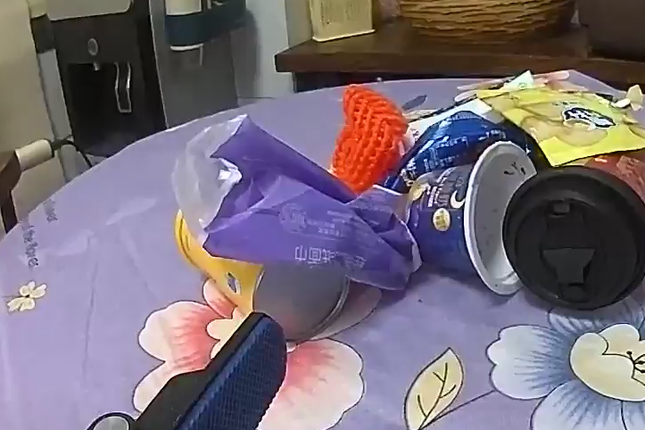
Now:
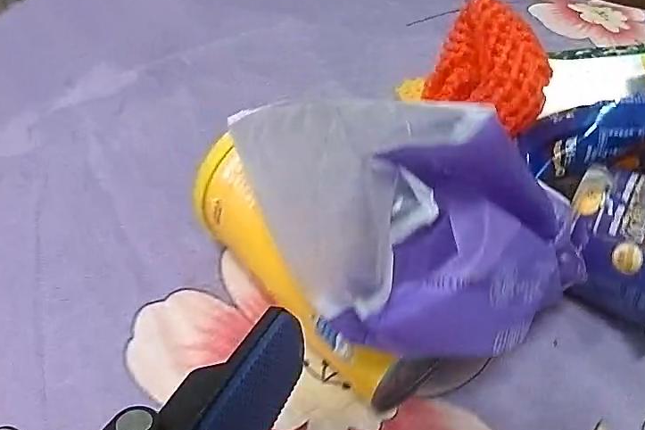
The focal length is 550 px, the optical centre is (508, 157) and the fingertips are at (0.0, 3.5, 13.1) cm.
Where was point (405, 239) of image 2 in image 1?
[228, 194]
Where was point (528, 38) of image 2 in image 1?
[382, 105]
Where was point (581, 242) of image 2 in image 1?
[413, 219]
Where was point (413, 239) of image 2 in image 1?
[233, 193]
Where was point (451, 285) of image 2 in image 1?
[251, 213]
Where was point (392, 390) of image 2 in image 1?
[298, 334]
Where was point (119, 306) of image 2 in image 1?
[138, 316]
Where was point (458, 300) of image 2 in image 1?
[256, 221]
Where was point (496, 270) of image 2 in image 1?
[283, 207]
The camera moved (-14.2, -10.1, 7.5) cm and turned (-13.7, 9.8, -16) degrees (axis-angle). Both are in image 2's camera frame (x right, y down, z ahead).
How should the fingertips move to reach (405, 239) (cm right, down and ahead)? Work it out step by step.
In image 1: (228, 194)
Lens distortion: too large to triangulate
Depth by eye ≈ 13.5 cm
Right of the camera = (x − centre x) × depth / focal length = (405 − 508) × 13.5 / 550 = -2.5 cm
Down from the camera = (y − centre y) × depth / focal length = (239 − 157) × 13.5 / 550 = 2.0 cm
From the fingertips = (right, down, depth) − fingertips = (-2.5, 2.0, 13.5) − (0.0, 3.5, 13.1) = (-2.5, -1.5, 0.4) cm
Between the fingers? maybe
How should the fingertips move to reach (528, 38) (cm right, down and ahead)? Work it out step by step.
In image 1: (382, 105)
Lens distortion: small
With the camera's turn undone = (382, 105) rotated by (13.7, -9.8, 16) degrees = (309, -91)
Disparity in x = 309 − 528 = -219 px
Pixels from centre = 309 − 508 = -199 px
Depth = (focal length × move right − pixels from centre × move ahead) / disparity = (550 × (-14.2) − (-199) × 7.5) / (-219) = (-7810 − (-1492.5)) / (-219) = -6317.5 / (-219) = 28.8 cm
Right of the camera ≈ 1.1 cm
Down from the camera ≈ -6.4 cm
From the fingertips = (right, down, depth) − fingertips = (1.1, -6.4, 28.8) − (0.0, 3.5, 13.1) = (1.1, -9.9, 15.7) cm
Between the fingers? no
